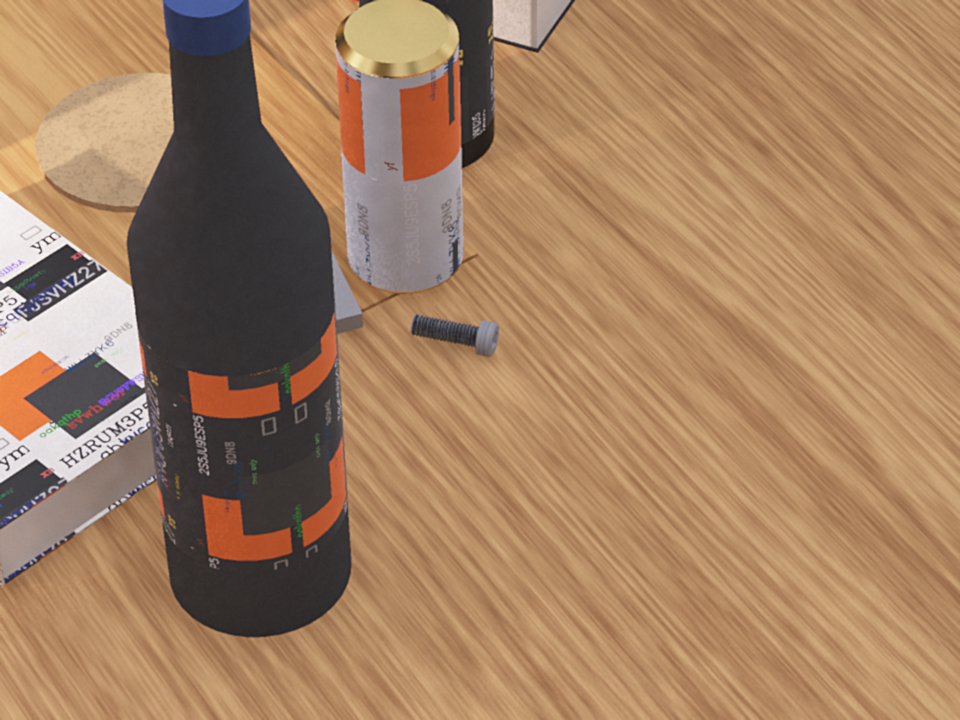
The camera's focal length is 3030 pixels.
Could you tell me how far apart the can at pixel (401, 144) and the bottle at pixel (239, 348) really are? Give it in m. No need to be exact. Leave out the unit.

0.2

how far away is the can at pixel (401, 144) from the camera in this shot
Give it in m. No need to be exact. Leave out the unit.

1.3

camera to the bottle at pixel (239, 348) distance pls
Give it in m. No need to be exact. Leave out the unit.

1.1

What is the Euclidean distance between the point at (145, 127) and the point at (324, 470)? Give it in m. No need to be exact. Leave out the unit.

0.3

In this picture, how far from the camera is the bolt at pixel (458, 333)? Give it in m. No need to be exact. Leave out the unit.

1.3

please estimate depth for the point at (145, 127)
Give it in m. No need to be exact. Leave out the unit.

1.5

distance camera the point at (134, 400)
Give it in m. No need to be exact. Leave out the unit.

1.3

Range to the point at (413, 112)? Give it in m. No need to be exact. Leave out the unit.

1.3

